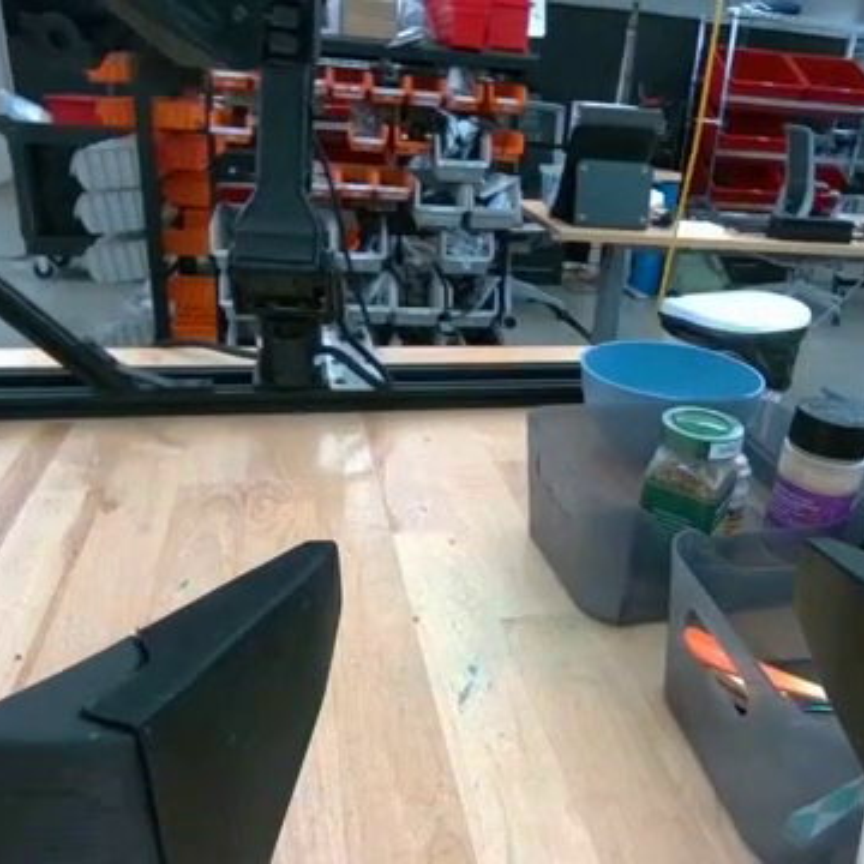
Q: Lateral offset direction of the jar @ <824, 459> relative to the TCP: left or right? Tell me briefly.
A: To bring the tool in line with the jar @ <824, 459>, nudge it right.
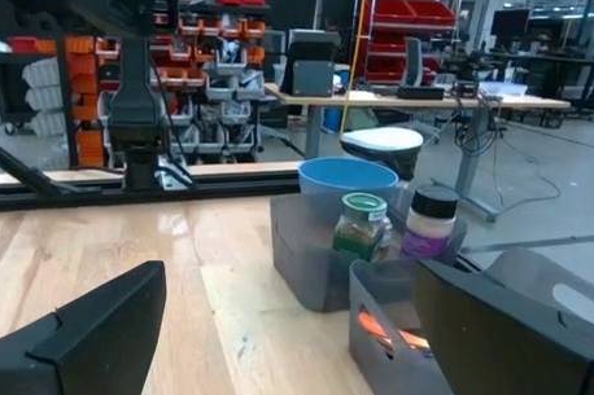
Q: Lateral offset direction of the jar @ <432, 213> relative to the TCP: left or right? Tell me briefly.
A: To bring the tool in line with the jar @ <432, 213>, nudge it right.
